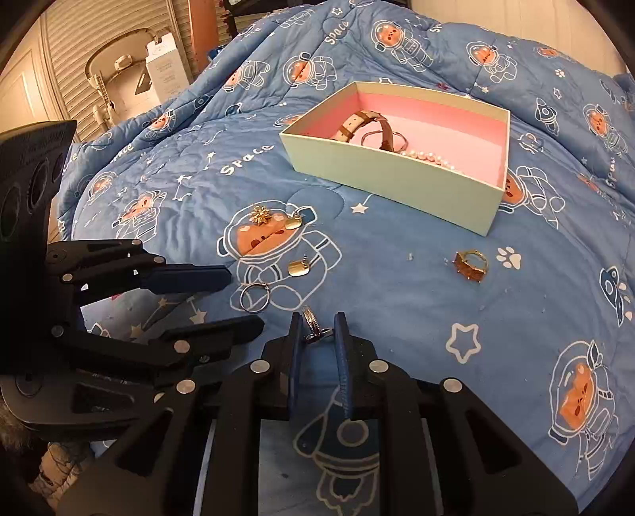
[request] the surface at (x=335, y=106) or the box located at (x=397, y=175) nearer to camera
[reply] The box located at (x=397, y=175) is the nearer one.
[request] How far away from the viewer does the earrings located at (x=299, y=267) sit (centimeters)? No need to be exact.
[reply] Estimated at 16 centimeters.
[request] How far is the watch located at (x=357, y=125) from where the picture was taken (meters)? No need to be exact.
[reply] The camera is 0.18 meters from the watch located at (x=357, y=125).
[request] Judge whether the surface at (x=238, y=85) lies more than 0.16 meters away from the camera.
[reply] Yes.
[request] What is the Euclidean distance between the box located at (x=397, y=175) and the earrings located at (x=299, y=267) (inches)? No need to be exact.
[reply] Roughly 4 inches in a straight line.
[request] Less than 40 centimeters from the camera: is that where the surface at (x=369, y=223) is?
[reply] Yes.
